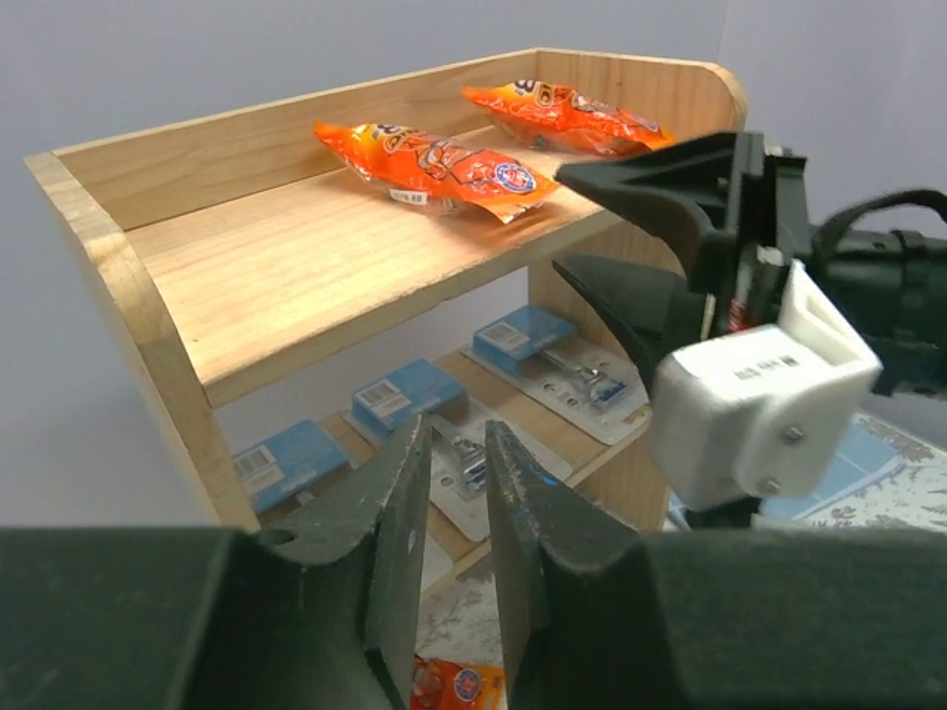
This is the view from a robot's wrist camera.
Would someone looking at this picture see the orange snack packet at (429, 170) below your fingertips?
no
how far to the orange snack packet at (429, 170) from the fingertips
~0.228 m
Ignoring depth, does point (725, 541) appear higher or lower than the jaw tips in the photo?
lower
